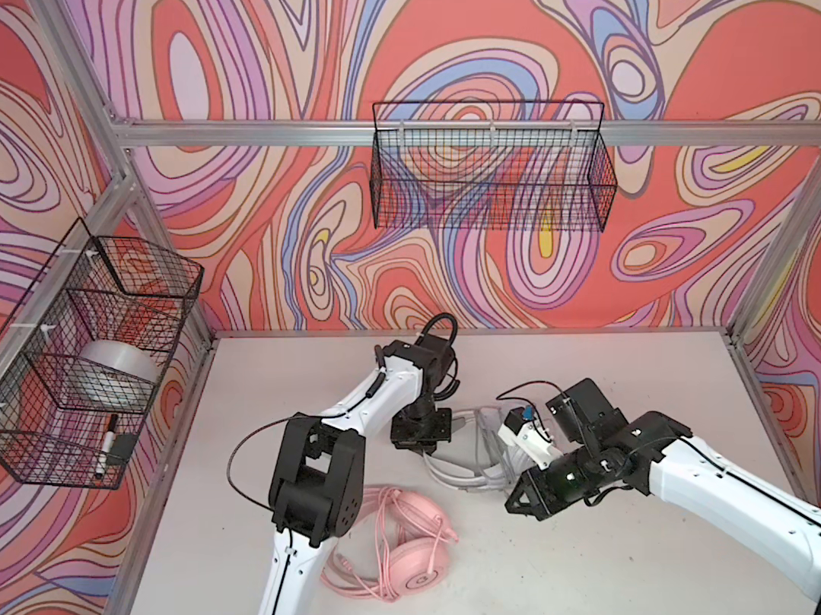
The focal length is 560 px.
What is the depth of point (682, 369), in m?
1.19
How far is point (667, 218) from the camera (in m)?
1.09
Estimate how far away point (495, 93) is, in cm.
91.4
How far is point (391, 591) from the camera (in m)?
0.82
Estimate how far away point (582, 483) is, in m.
0.69
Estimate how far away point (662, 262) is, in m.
1.17
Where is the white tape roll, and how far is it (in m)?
(106, 374), 0.710 m
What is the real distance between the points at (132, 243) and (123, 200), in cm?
13.4
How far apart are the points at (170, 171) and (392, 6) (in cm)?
47.6
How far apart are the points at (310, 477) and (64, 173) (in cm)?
61.7
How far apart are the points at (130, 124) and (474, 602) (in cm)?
93.7
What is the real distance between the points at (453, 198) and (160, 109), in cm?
50.8
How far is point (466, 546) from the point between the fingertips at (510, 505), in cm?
16.2
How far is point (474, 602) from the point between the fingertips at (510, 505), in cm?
17.5
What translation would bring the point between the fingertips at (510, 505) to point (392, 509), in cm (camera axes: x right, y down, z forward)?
-17.8, 2.3, 7.7
